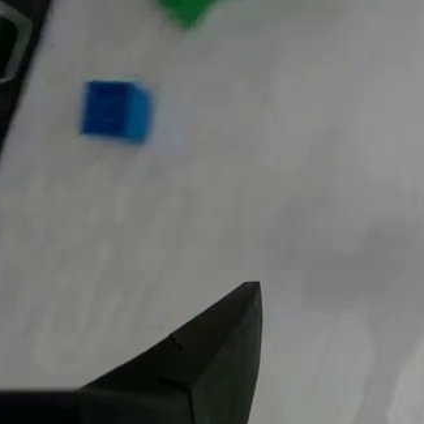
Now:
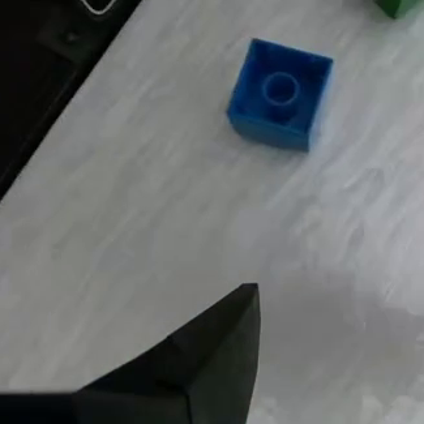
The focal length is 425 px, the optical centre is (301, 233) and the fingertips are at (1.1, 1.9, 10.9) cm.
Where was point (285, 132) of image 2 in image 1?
[120, 136]
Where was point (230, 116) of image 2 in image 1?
[86, 135]
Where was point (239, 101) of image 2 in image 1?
[87, 124]
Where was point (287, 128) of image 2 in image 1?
[119, 134]
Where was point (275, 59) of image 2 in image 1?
[103, 92]
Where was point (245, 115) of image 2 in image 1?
[94, 132]
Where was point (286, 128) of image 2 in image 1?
[119, 134]
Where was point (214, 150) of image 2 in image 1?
[90, 154]
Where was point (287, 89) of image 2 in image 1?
[112, 111]
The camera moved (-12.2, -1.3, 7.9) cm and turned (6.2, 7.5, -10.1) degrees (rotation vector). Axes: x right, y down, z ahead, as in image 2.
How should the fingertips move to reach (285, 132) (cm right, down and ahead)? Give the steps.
Same point in image 1: (120, 136)
Lens distortion: small
Corrected for the turn = (120, 136) rotated by (-6.2, -7.5, 10.1) degrees = (73, 142)
Disparity in x = 73 - 285 = -212 px
Pixels from centre = 73 - 301 = -228 px
Depth = (focal length * move right - pixels from centre * move ahead) / disparity = (425 * (-12.2) - (-228) * 7.9) / (-212) = (-5185 - (-1801.2)) / (-212) = -3383.8 / (-212) = 16.0 cm
Right of the camera = (x - centre x) * depth / focal length = (285 - 301) * 16.0 / 425 = -0.6 cm
Down from the camera = (y - centre y) * depth / focal length = (132 - 233) * 16.0 / 425 = -3.8 cm
Offset = (right, down, depth) - fingertips = (-0.6, -3.8, 16.0) - (1.1, 1.9, 10.9) = (-1.7, -5.7, 5.1) cm
Would closing now pinch that exact spot? no
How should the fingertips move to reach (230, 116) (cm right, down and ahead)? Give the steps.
Same point in image 1: (86, 135)
Lens distortion: small
Corrected for the turn = (86, 135) rotated by (-6.2, -7.5, 10.1) degrees = (36, 134)
Disparity in x = 36 - 230 = -194 px
Pixels from centre = 36 - 301 = -265 px
Depth = (focal length * move right - pixels from centre * move ahead) / disparity = (425 * (-12.2) - (-265) * 7.9) / (-194) = (-5185 - (-2093.5)) / (-194) = -3091.5 / (-194) = 15.9 cm
Right of the camera = (x - centre x) * depth / focal length = (230 - 301) * 15.9 / 425 = -2.7 cm
Down from the camera = (y - centre y) * depth / focal length = (116 - 233) * 15.9 / 425 = -4.4 cm
Offset = (right, down, depth) - fingertips = (-2.7, -4.4, 15.9) - (1.1, 1.9, 10.9) = (-3.8, -6.3, 5.0) cm
Would closing now pinch that exact spot? no
